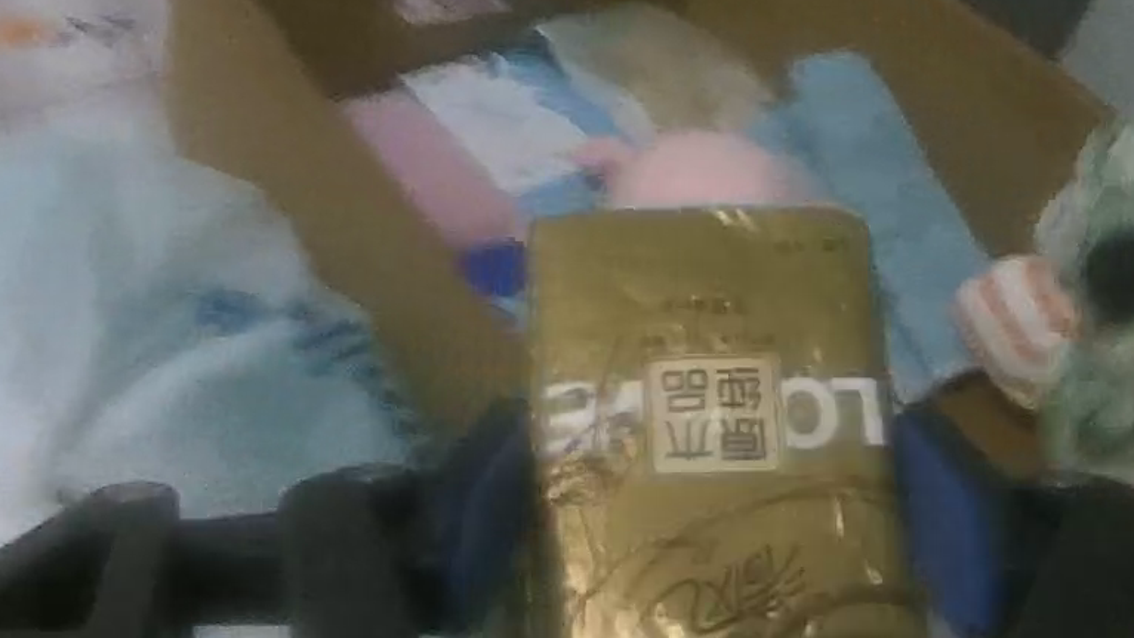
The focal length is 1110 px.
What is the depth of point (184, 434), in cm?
20.8
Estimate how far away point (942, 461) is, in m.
0.12
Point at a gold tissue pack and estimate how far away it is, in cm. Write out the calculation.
Location: (708, 350)
Opposite edges: (535, 450), (884, 438)
Size in the image = sqrt((884 - 535)^2 + (450 - 438)^2) = 349 px
Real size: about 4.3 cm
Depth = focal length * real size / size in the image = 1110 * 4.3 / 349 = 13.7 cm
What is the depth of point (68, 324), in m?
0.22
